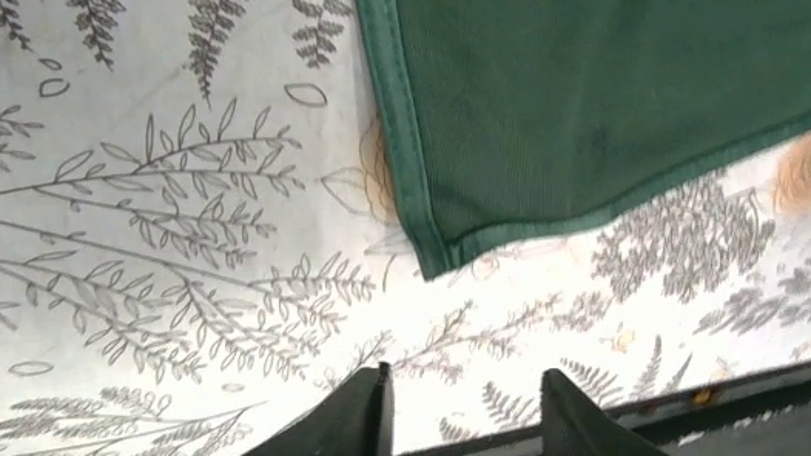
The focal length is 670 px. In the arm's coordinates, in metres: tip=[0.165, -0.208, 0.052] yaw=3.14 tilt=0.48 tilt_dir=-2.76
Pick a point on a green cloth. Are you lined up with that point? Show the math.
Green cloth: pixel (606, 50)
Going straight down, the gripper lands at: (396, 267)
Error right in the picture ≈ 0.058 m
Error up in the picture ≈ 0.051 m
Picture right, in the arm's axes = (cos(yaw), sin(yaw)) = (cos(3.14), sin(3.14)) = (-1.000, 0.002)
Picture up, in the arm's axes = (-sin(yaw), cos(yaw)) = (-0.002, -1.000)
Move = error right · picture right + error up · picture up = 0.058 · (-1.000, 0.002) + 0.051 · (-0.002, -1.000) = (-0.058, -0.051) m
Target = tip + move = (0.165, -0.208) + (-0.058, -0.051) = (0.107, -0.259) m
Distance to move = √((-0.058)² + (-0.051)²) = 0.077 m
Lined up (within 0.02 m)? 0.077 ≥ 0.02, so no
